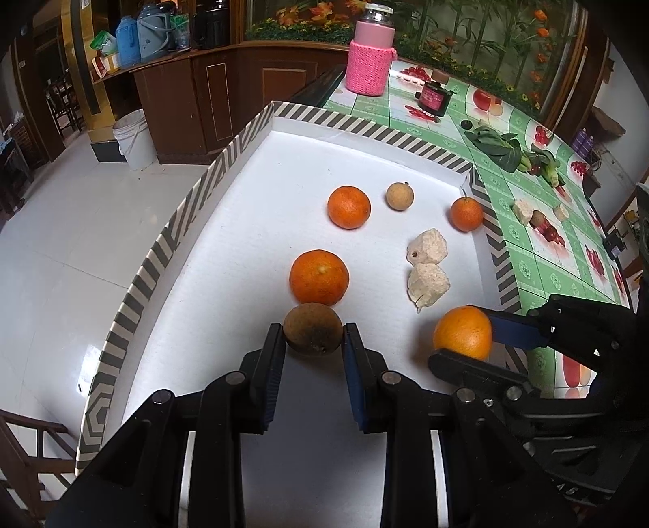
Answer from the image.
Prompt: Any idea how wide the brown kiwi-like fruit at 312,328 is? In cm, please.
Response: 2.7

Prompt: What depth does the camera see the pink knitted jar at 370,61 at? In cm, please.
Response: 31.2

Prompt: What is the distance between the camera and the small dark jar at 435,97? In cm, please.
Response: 34.4

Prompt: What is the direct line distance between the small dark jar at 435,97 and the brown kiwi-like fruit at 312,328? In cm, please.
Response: 47.2

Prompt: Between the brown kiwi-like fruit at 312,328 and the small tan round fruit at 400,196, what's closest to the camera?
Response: brown kiwi-like fruit

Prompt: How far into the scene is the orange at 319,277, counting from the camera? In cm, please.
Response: 12.8

